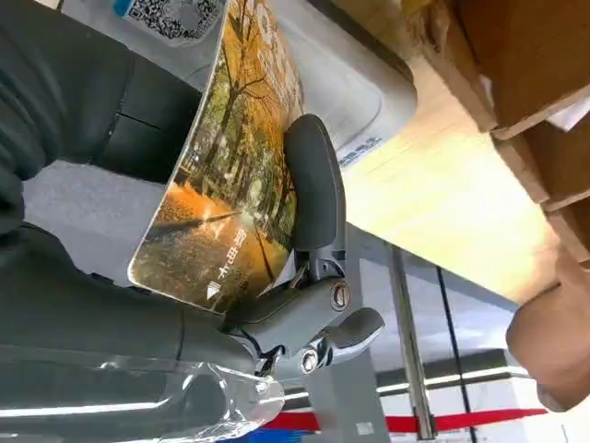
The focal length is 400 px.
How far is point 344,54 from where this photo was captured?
0.142m

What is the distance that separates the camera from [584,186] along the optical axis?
100 mm

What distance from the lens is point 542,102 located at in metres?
0.089

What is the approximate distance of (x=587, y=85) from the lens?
0.083 meters
